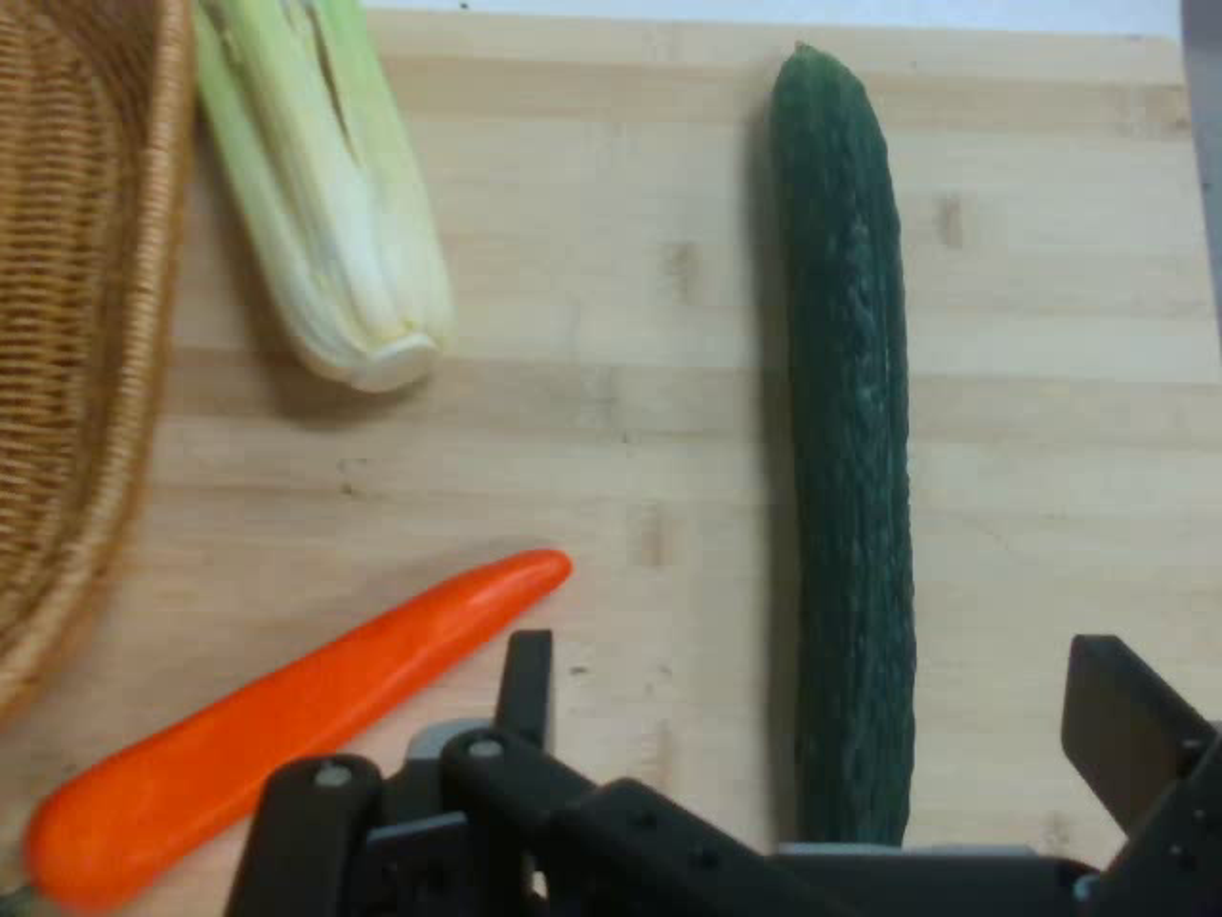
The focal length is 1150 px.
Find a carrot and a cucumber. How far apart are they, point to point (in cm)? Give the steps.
Carrot: pixel (117, 826), depth ≈ 31.3 cm
Cucumber: pixel (854, 726), depth ≈ 33.8 cm
Difference in the image plane ≈ 20.4 cm
Depth difference = 33.8 - 31.3 = 2.5 cm
Straight-line distance = √(difference in the image plane² + depth difference²) = √(20.4² + 2.5²) = 20.6 cm
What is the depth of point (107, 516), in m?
0.30
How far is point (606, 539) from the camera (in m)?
0.38
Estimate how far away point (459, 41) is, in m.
0.44
